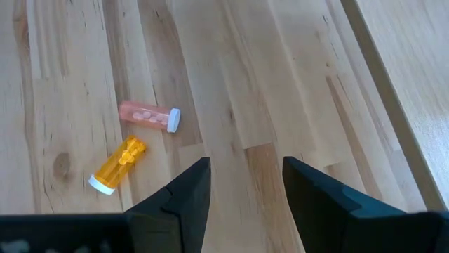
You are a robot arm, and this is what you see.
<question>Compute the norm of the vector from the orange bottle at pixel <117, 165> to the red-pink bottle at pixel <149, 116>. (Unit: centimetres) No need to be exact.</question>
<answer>6 cm</answer>
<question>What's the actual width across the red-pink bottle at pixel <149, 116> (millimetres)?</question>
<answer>23 mm</answer>
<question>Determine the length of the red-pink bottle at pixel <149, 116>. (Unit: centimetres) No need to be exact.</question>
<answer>7 cm</answer>
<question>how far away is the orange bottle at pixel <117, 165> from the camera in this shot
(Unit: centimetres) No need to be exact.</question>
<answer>24 cm</answer>
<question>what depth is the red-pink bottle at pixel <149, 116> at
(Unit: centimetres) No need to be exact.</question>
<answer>26 cm</answer>
